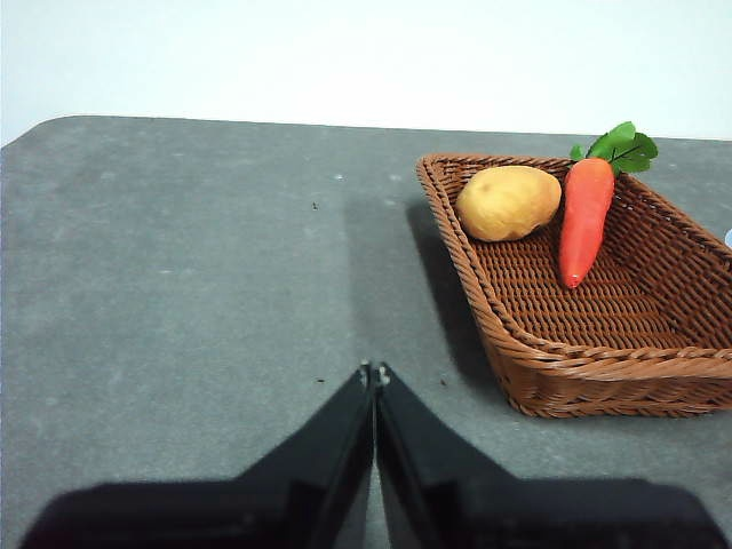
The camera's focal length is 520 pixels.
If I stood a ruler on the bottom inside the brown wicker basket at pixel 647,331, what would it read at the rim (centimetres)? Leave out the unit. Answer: 5
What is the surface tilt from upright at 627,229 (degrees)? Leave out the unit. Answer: 19
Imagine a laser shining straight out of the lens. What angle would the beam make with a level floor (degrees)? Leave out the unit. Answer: 32
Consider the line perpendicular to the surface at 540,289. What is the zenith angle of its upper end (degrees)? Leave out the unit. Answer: 1
